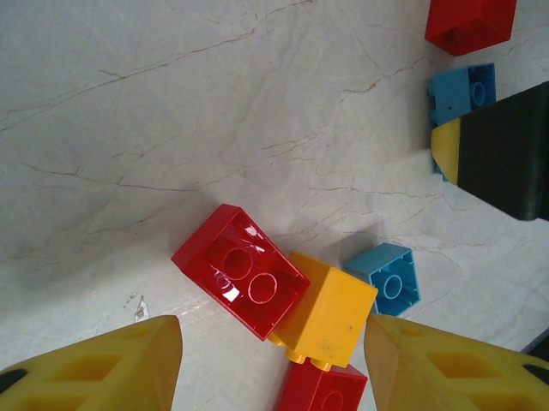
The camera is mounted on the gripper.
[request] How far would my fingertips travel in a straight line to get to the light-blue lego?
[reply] 0.173 m.
